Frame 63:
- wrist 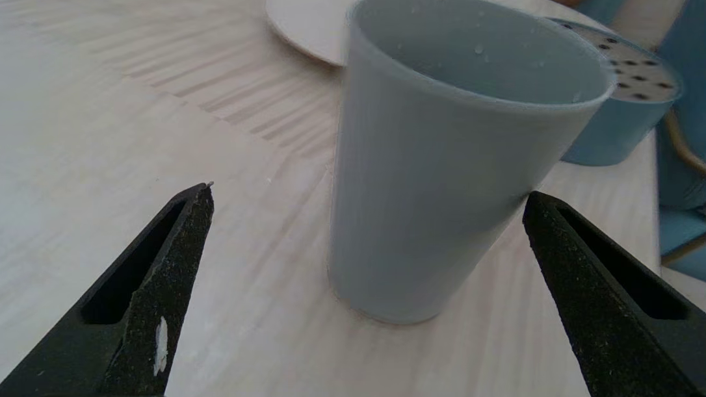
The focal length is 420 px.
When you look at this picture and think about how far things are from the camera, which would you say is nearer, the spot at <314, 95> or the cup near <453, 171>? Should be the cup near <453, 171>.
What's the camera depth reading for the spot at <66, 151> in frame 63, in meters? 0.236 meters or so.
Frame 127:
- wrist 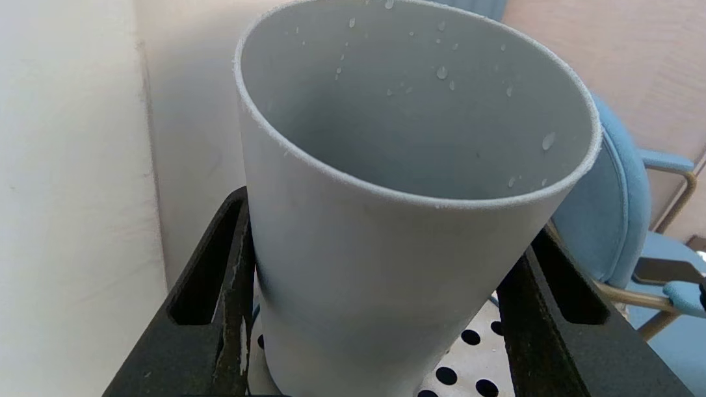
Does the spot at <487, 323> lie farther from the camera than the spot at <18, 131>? yes
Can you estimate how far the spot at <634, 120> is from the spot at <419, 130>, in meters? Roughly 1.197 meters in a straight line.
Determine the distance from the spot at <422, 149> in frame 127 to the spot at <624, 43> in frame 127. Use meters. 1.116 meters
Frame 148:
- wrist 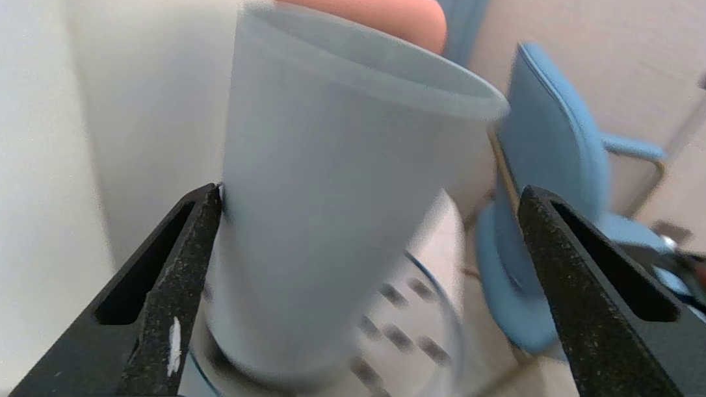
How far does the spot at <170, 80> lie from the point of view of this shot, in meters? 0.135 meters.
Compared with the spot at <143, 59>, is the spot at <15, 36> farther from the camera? no
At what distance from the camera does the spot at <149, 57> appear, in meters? 0.126 meters or so.
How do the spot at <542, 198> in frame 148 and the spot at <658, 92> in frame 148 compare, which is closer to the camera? The spot at <542, 198> in frame 148 is closer.
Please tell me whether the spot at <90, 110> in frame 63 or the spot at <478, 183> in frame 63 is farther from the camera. It's the spot at <90, 110> in frame 63.
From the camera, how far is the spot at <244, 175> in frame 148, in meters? About 0.118 meters.
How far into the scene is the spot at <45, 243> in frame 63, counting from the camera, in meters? 0.187 meters or so.
